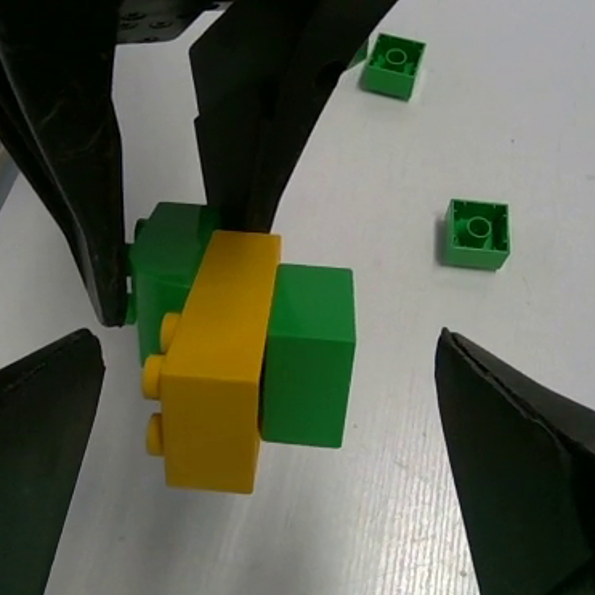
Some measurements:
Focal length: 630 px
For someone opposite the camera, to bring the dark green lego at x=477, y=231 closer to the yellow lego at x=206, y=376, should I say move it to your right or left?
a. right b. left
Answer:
a
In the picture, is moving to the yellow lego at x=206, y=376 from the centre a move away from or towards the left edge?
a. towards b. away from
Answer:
a
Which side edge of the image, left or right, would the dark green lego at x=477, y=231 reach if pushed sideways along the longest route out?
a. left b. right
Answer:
a
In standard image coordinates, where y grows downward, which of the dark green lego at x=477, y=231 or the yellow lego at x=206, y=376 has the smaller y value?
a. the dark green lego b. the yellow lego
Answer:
a
